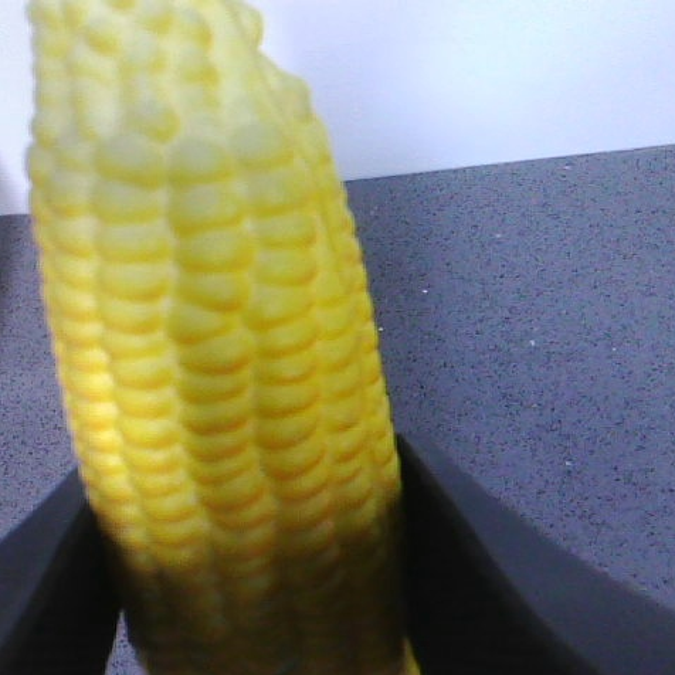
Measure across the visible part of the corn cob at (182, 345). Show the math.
True size ≈ 4.2 cm
Opposite edges: (58, 366), (372, 314)
Apparent size = √((372 − 58)² + (366 − 314)²) = 318 px
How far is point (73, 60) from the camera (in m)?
0.079
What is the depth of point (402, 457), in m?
0.107
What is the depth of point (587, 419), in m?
0.424
